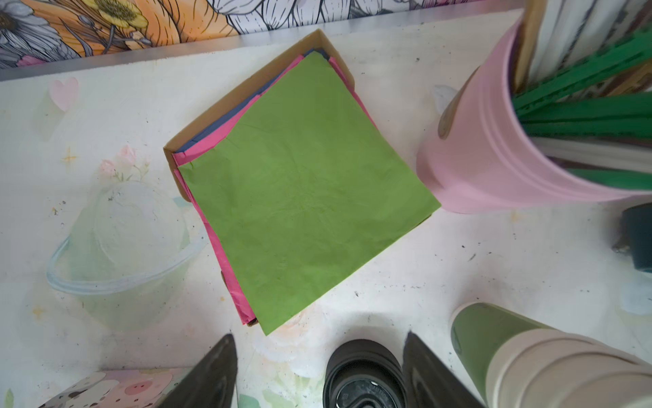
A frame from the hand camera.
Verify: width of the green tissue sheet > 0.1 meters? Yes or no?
yes
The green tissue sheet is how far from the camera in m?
0.235
